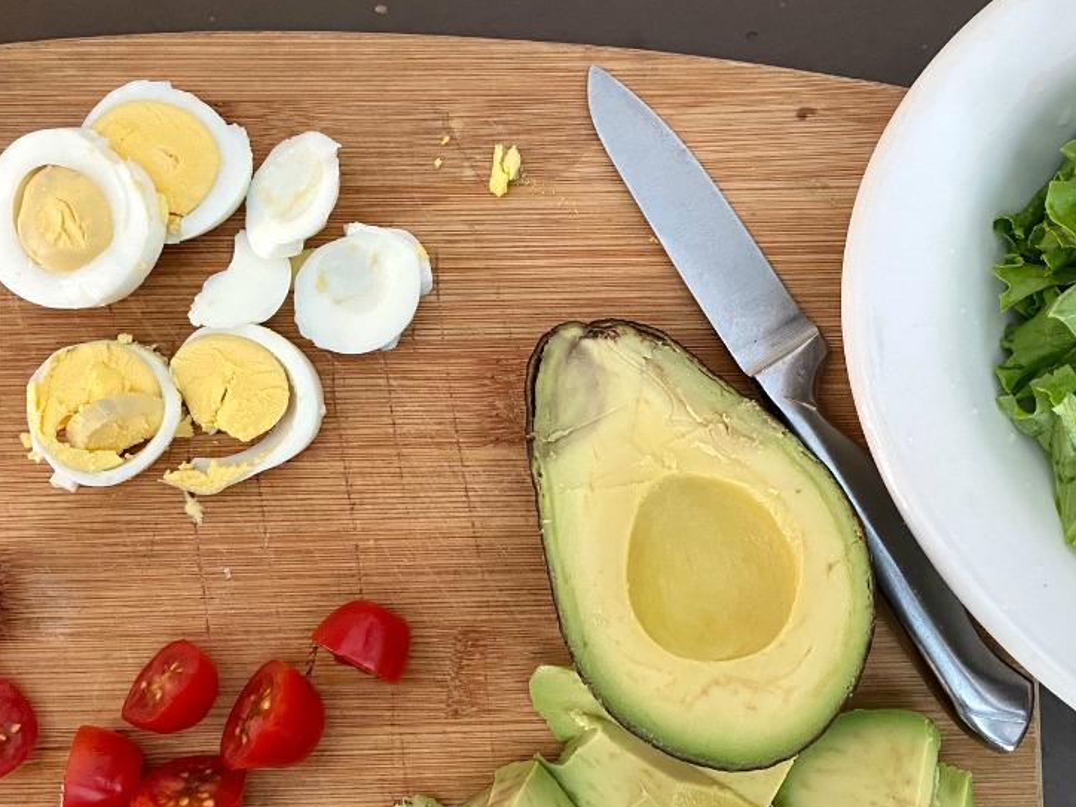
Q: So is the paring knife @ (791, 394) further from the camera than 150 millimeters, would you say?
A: Yes
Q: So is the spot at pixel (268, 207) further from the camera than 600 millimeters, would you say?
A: No
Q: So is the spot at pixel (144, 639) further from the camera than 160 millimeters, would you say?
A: Yes
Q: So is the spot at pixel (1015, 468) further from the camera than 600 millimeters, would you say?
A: No
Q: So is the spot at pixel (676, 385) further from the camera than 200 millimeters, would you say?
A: Yes
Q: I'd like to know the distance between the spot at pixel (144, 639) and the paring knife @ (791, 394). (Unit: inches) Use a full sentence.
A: As the crow flies, the spot at pixel (144, 639) to the paring knife @ (791, 394) is 6.6 inches.
